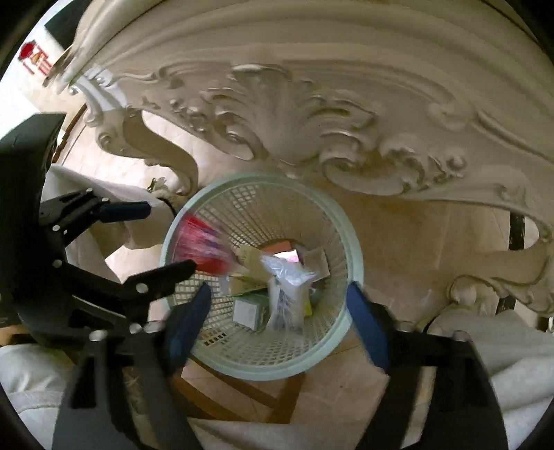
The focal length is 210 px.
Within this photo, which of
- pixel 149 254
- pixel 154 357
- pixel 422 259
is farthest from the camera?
pixel 149 254

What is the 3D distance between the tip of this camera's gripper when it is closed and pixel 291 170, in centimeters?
11.0

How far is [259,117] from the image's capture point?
0.134 meters

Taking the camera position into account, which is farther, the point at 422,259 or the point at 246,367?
the point at 422,259

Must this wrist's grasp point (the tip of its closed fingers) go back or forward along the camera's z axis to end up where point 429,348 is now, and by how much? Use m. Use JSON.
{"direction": "back", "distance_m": 0.072}

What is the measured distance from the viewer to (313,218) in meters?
0.295

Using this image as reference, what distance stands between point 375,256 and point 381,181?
318 mm

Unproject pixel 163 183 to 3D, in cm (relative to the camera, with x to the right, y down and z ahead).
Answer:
(-32.2, -12.4, 51.7)

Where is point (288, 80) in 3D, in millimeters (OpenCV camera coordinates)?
(5, -76, 90)

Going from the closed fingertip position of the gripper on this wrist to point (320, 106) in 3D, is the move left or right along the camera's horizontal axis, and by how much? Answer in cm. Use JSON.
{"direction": "right", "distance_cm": 2.1}

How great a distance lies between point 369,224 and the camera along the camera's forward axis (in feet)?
1.456

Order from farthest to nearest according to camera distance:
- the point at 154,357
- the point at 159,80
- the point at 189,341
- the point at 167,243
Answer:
1. the point at 167,243
2. the point at 159,80
3. the point at 189,341
4. the point at 154,357

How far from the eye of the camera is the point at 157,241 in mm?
443

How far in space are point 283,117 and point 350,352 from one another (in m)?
0.453

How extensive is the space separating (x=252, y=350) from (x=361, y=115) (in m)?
0.282

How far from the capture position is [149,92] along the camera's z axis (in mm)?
159

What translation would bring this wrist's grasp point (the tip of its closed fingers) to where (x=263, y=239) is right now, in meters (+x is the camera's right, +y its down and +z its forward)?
(-0.033, -0.015, 0.290)

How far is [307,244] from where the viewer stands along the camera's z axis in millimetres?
402

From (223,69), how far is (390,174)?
13.1 cm

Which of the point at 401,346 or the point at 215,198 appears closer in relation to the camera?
the point at 401,346

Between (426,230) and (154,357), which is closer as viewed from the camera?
(154,357)

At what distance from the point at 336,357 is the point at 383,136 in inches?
17.39

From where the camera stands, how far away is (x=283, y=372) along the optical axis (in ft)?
0.624

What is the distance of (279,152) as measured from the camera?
0.164 m

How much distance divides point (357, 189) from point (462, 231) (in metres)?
0.437

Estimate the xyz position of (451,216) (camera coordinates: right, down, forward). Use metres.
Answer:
(0.421, -0.031, 0.396)

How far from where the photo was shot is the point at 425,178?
12.1 cm
